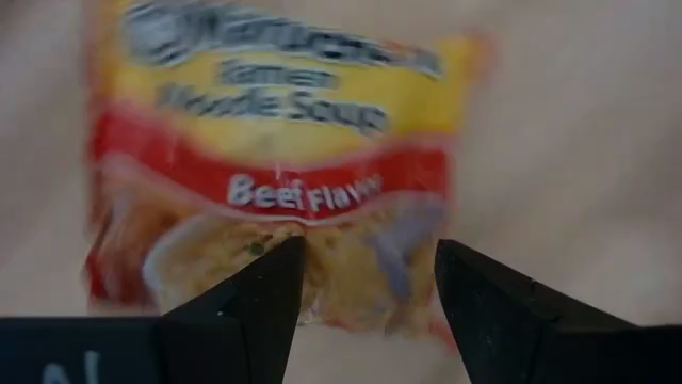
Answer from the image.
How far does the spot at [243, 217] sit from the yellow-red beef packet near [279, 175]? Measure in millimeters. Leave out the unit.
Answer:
20
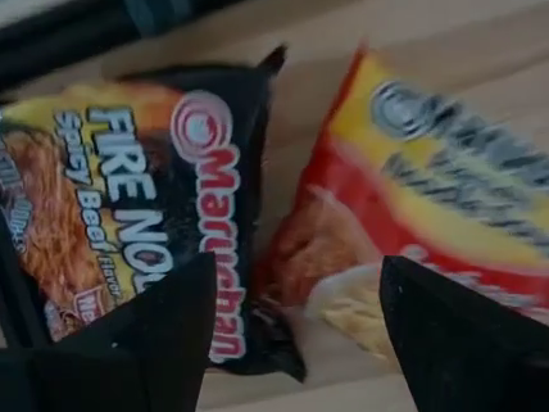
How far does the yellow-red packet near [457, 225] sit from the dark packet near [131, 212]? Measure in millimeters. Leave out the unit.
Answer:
114
